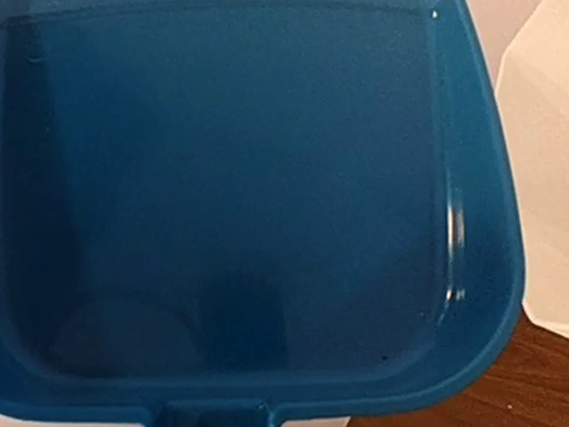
Q: Say the depth of the spot at (20,366). (in centimeters)
A: 9.5
Q: is the spot at (25,369) closer than 5.3 cm to the camera
A: no
Q: camera to the spot at (19,210) distance pls
(in centimeters)
A: 10.5
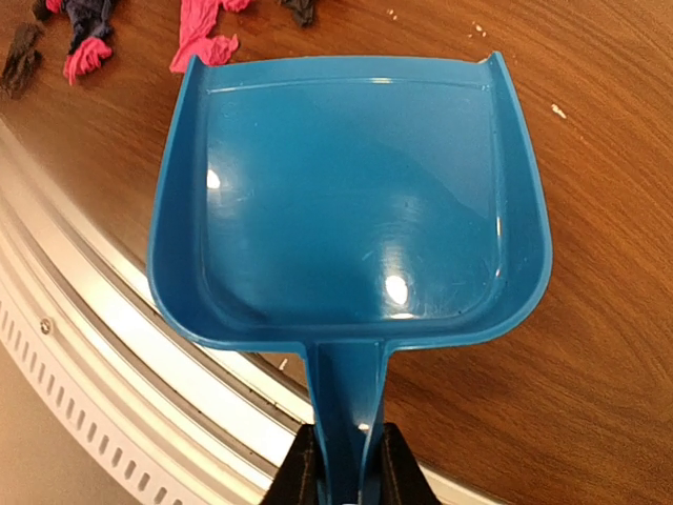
Q: Say the depth of the spot at (263,64). (in centimeters)
A: 12.4
Q: is the spot at (277,258) closer than 16 cm to the camera
A: yes
Q: camera to the spot at (548,419) distance pls
(in centimeters)
A: 13.9
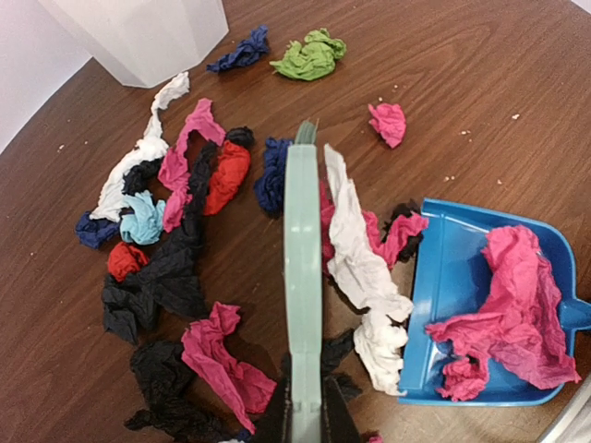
Q: Say the depth of the spot at (235,145). (in centimeters)
A: 23.0
Q: is the spot at (411,196) closer than 40 cm to the camera
A: yes
Q: camera to the spot at (90,29) distance pls
(in centimeters)
A: 20.7
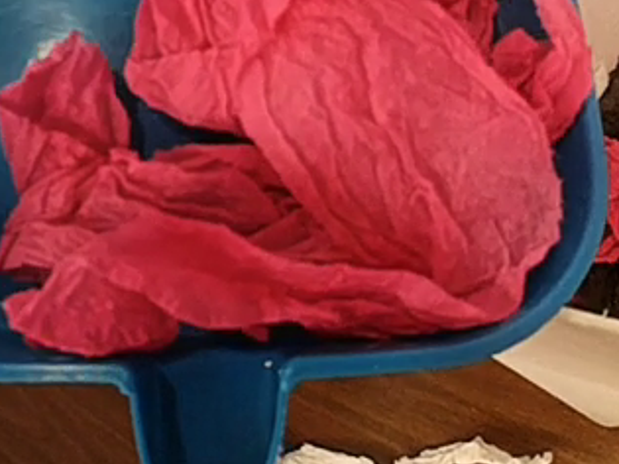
Q: Say the depth of the spot at (386,323). (in centimeters)
A: 8.3
Q: is the spot at (570,455) closer than 16 cm to the camera
A: no
Q: camera to the spot at (20,118) distance pls
(in centimeters)
A: 9.7
